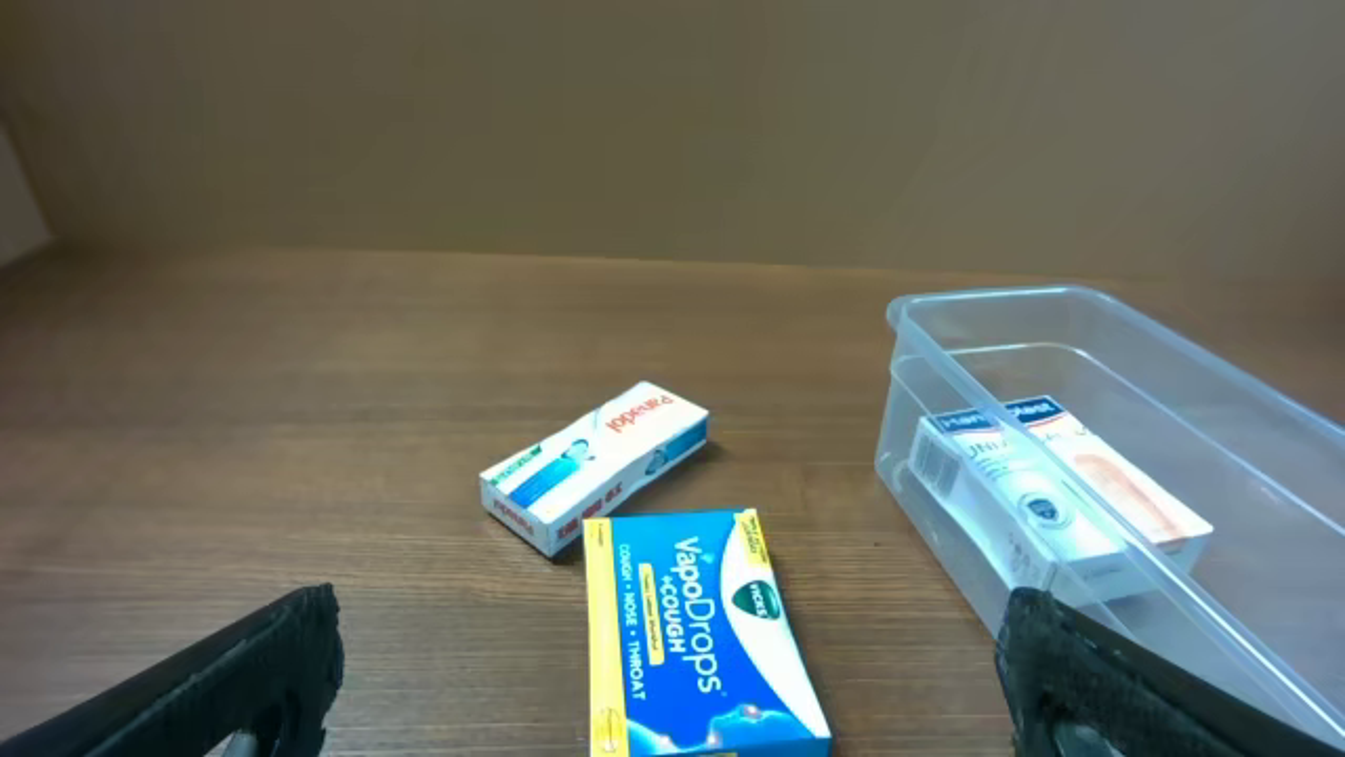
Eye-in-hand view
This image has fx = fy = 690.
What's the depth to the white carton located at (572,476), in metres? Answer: 0.328 m
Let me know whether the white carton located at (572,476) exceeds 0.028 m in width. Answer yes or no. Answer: yes
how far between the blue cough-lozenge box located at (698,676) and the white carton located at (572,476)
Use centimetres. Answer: 12.0 cm
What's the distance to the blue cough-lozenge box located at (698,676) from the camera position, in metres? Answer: 0.241 m
